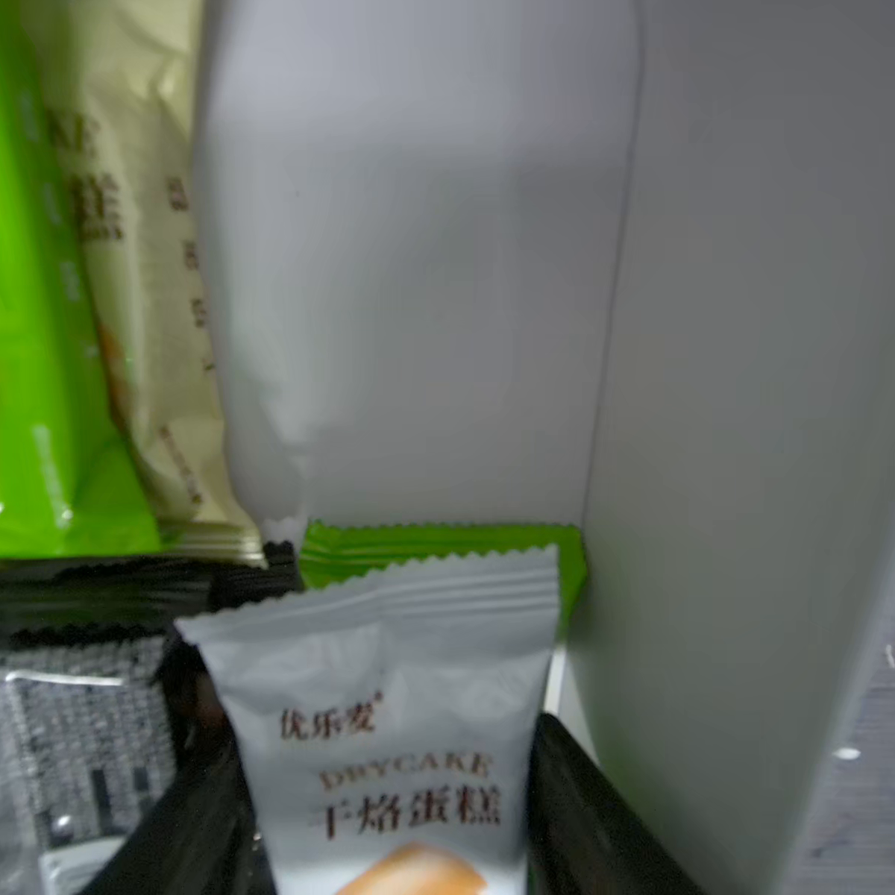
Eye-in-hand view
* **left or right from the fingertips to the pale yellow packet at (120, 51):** left
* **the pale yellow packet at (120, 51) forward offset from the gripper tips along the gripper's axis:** 1.9 centimetres
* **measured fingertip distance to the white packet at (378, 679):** 3.4 centimetres
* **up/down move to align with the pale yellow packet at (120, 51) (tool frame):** 10.2 centimetres up
